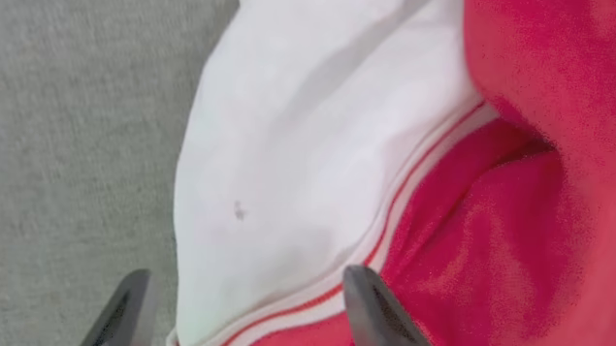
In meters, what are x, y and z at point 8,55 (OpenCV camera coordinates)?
(-0.093, -0.037, 0.140)

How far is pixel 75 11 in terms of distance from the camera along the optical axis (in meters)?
0.141

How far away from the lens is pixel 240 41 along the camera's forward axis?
134mm

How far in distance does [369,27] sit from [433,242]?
0.066m

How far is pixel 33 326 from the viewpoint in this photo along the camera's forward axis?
148 mm

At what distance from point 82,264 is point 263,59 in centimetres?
8.7

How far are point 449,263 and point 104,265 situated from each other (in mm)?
108

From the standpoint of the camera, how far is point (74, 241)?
146mm

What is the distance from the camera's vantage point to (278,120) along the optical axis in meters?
0.138

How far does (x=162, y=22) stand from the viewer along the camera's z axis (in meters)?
0.144

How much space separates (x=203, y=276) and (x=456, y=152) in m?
0.084

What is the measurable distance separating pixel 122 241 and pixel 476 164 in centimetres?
11.2

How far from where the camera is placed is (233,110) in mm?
137

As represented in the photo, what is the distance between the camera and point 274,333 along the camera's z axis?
138mm

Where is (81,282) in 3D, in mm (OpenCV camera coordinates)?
(-75, 36, 147)

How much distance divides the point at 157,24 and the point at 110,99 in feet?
0.089

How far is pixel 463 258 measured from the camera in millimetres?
141

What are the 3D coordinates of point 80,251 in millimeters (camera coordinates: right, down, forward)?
(-74, 26, 146)
